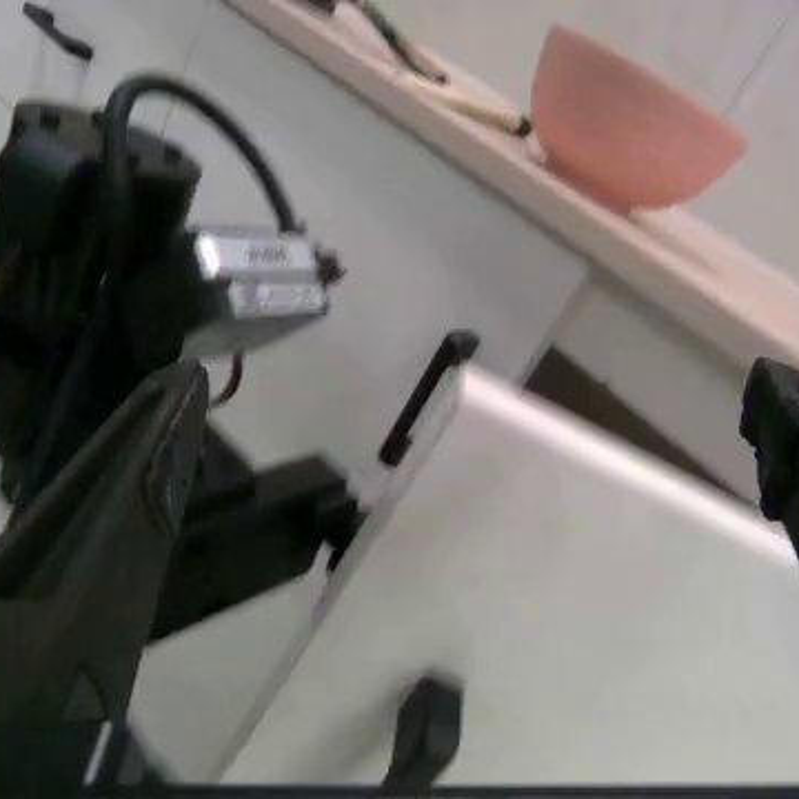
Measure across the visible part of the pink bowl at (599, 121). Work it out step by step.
Physical span ≈ 12.1 cm
Opposite edges: (535, 82), (706, 185)
Span in pixels = √((706 − 535)² + (185 − 82)²) = 200 px
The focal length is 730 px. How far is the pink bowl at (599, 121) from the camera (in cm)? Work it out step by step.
Depth = focal length × physical span / span in pixels = 730 × 12.1 / 200 = 44.2 cm
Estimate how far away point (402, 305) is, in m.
0.46
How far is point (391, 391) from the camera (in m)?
0.47
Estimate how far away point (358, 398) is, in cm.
48.9
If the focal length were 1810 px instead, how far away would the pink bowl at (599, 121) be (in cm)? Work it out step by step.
Depth = focal length × physical span / span in pixels = 1810 × 12.1 / 200 = 109.5 cm
